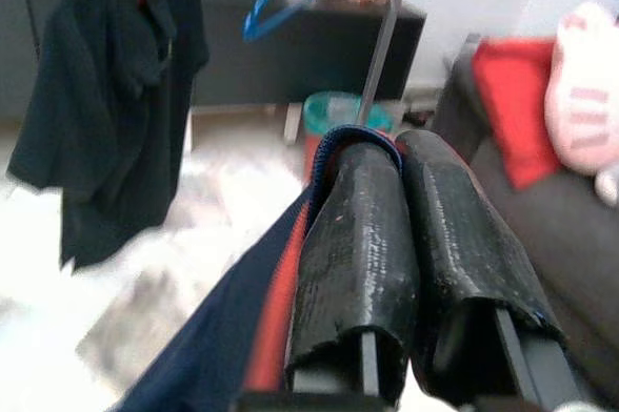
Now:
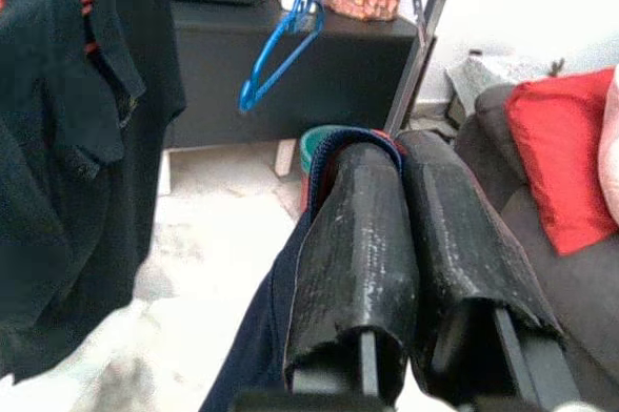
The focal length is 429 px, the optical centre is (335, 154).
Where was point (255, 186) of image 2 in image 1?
[265, 151]
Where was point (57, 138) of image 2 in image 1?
[116, 60]
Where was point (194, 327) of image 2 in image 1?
[211, 252]
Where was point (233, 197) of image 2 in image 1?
[247, 158]
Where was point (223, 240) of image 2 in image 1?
[237, 190]
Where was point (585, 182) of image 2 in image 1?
[535, 125]
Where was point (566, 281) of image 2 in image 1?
[521, 210]
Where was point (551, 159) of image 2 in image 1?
[507, 106]
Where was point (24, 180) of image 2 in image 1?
[95, 85]
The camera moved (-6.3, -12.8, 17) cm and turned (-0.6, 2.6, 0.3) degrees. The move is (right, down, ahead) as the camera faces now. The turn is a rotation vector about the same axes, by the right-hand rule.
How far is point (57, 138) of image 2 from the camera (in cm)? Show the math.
Match in image 1: (116, 60)
Lens distortion: small
Without the rotation = (116, 60) rotated by (0.6, -2.6, -0.3) degrees = (90, 54)
Shift in y = 54 - 138 = -84 px
Pixels from centre = 54 - 154 = -100 px
Depth = (focal length * move down - pixels from centre * move ahead) / shift = (429 * (-12.8) - (-100) * 17) / (-84) = (-5491.2 - (-1700)) / (-84) = -3791.2 / (-84) = 45.1 cm
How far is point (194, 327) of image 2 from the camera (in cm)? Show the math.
Match in image 1: (211, 252)
Lens distortion: small
Without the rotation = (211, 252) rotated by (0.6, -2.6, -0.3) degrees = (190, 249)
Shift in y = 249 - 327 = -78 px
Pixels from centre = 249 - 154 = 95 px
Depth = (focal length * move down - pixels from centre * move ahead) / shift = (429 * (-12.8) - 95 * 17) / (-78) = (-5491.2 - 1615) / (-78) = -7106.2 / (-78) = 91.1 cm
